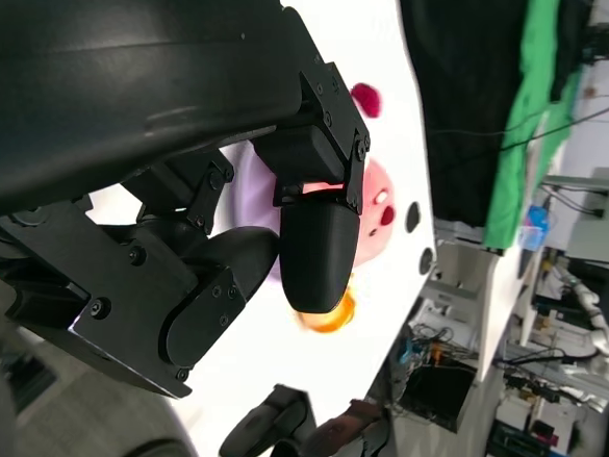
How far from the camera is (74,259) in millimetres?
76

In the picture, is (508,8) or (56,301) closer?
(56,301)

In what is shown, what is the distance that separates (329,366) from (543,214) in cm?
112.3

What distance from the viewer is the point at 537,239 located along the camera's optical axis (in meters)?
1.398

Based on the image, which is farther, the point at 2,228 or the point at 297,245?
the point at 297,245

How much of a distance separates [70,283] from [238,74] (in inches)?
2.02

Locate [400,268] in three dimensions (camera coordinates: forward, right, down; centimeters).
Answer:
(74.1, 17.2, 7.1)

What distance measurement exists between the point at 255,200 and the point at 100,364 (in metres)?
0.300

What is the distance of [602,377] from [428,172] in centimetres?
177.5

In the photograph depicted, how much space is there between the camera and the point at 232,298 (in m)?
0.114

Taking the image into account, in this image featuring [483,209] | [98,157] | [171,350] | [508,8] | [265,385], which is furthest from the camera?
[483,209]

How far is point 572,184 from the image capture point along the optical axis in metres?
1.445

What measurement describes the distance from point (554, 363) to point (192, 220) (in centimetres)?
261.2

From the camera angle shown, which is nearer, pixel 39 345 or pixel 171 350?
pixel 171 350

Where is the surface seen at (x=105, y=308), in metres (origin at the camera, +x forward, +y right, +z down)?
(0.084, -0.040, 0.016)

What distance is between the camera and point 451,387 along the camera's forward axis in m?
2.623

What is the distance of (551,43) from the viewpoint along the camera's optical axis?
36.36 inches

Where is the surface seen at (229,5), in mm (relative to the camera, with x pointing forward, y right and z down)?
(80, -15, -44)

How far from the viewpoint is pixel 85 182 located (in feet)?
0.210

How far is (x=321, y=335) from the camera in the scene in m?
0.561

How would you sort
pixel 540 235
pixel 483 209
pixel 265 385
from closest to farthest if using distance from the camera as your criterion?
pixel 265 385
pixel 483 209
pixel 540 235

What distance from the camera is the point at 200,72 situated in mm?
74

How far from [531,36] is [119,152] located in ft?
2.994
